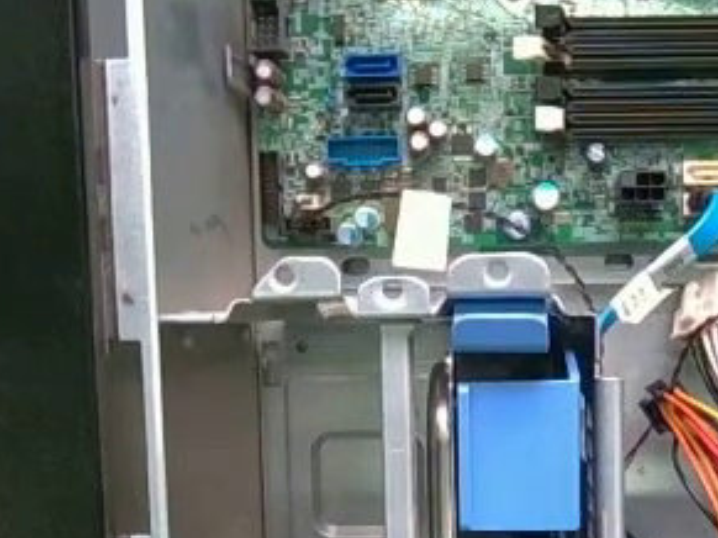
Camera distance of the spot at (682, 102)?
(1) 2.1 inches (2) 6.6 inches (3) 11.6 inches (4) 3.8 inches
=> 3
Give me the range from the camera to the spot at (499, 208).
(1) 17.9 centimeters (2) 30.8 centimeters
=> 2
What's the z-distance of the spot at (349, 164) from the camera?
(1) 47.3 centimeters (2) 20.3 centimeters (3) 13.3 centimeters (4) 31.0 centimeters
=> 4
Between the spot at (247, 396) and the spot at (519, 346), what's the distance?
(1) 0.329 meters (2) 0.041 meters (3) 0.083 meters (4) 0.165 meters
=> 4
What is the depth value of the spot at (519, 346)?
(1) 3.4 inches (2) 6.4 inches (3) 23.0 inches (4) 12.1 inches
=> 2
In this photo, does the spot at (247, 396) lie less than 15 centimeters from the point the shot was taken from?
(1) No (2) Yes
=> 1
